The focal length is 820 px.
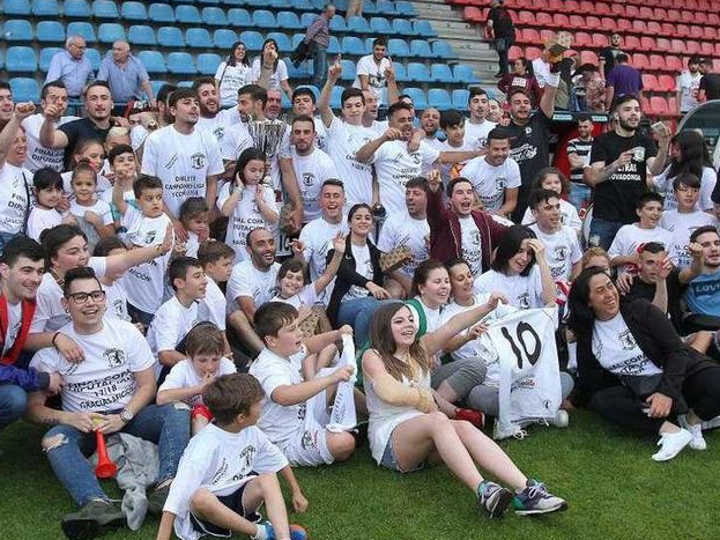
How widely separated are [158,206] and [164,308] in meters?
0.86

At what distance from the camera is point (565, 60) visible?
12353 millimetres

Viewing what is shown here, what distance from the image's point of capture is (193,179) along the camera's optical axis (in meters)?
6.38

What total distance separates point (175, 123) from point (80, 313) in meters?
2.50

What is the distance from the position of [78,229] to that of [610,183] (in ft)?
15.6

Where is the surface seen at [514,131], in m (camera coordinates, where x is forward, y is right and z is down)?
(8.08, 1.50, -1.35)

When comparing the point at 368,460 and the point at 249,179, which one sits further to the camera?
the point at 249,179

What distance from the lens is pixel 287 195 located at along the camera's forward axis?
683 centimetres

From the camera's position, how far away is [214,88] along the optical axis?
6.86 metres

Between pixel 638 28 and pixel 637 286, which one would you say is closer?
pixel 637 286

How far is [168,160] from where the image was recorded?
625 centimetres

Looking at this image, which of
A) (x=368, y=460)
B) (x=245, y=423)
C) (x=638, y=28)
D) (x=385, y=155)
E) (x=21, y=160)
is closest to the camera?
(x=245, y=423)

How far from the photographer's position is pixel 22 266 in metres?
4.37

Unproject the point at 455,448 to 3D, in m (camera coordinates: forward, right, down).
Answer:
(4.15, 0.48, 0.89)

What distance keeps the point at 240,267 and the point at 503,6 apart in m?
13.2

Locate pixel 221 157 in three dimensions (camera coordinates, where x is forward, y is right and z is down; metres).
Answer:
(6.64, -1.12, -0.91)

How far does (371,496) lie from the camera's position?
4339mm

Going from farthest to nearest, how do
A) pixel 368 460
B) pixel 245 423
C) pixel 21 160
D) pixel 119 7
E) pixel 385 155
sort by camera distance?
pixel 119 7, pixel 385 155, pixel 21 160, pixel 368 460, pixel 245 423

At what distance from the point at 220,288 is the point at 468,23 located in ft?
44.6

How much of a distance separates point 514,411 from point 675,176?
3.22m

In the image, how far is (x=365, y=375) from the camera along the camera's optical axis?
4545 mm

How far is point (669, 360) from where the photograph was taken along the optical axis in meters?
5.12

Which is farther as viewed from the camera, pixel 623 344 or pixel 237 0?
pixel 237 0
